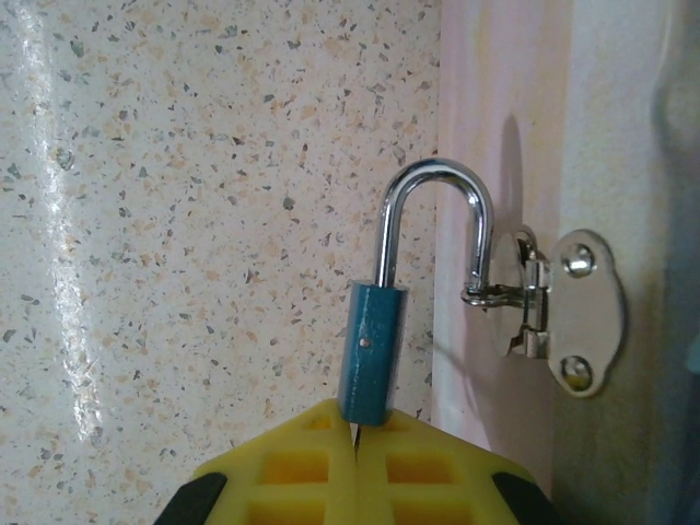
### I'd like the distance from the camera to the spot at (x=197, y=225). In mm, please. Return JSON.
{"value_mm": 124}

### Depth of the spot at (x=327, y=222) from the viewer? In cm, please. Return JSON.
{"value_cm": 12.9}

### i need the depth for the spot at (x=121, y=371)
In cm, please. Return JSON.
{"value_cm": 12.4}

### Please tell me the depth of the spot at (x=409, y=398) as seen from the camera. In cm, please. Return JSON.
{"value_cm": 13.7}

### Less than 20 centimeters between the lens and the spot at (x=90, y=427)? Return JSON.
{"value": true}

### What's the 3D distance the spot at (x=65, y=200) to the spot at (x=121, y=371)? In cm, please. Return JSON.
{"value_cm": 5.1}

